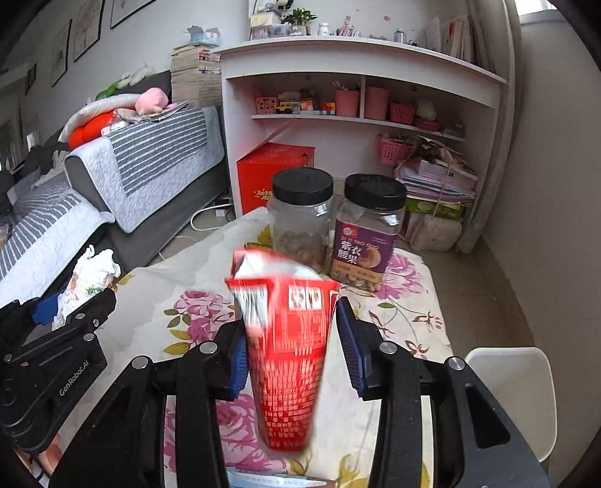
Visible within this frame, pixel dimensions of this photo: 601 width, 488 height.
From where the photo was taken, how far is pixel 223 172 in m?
1.173

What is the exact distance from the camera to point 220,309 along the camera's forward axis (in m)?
0.341

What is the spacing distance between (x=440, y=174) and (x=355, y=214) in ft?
2.051

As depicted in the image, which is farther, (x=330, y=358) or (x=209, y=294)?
(x=209, y=294)

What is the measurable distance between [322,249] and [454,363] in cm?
31.8

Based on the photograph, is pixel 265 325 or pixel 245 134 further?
pixel 245 134

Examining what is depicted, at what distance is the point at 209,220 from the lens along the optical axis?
103.6 cm

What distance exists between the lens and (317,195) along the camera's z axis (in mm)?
316

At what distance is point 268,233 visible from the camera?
1.608 feet

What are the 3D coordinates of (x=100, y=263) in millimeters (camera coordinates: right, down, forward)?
(-140, 13, 118)

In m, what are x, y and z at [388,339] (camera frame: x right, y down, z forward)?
(0.123, 0.132, 0.291)

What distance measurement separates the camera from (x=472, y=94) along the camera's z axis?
49.4 cm

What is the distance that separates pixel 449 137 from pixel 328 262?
864 mm

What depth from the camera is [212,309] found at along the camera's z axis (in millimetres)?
339

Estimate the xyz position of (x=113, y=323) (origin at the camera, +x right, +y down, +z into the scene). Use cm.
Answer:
(-32.4, 13.8, 29.1)

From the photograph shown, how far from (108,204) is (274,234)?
54.2 centimetres

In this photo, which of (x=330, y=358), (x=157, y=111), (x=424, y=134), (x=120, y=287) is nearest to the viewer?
(x=330, y=358)

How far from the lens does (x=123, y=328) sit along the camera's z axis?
0.944 ft

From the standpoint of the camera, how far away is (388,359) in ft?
0.229

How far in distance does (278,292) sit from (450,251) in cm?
98.7

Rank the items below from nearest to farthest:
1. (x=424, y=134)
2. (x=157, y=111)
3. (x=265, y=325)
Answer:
(x=265, y=325)
(x=157, y=111)
(x=424, y=134)

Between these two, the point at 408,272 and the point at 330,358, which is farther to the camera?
the point at 408,272

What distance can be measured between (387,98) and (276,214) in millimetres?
851
